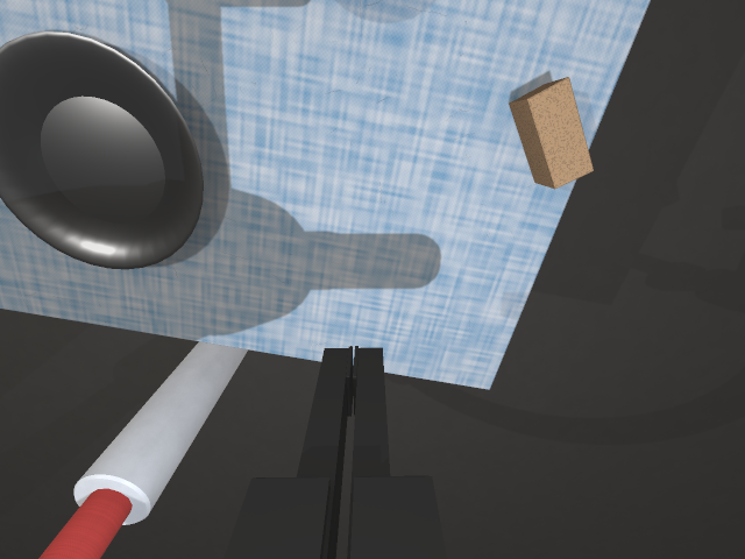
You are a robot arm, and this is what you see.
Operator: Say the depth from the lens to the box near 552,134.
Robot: about 226 millimeters
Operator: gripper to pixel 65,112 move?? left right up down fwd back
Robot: 221 millimeters left, then 117 millimeters up, then 152 millimeters forward
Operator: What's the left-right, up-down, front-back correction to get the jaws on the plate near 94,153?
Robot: 208 millimeters left, then 88 millimeters up, then 152 millimeters forward
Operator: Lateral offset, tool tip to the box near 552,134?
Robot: 129 millimeters right
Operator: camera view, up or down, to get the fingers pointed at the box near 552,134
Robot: up
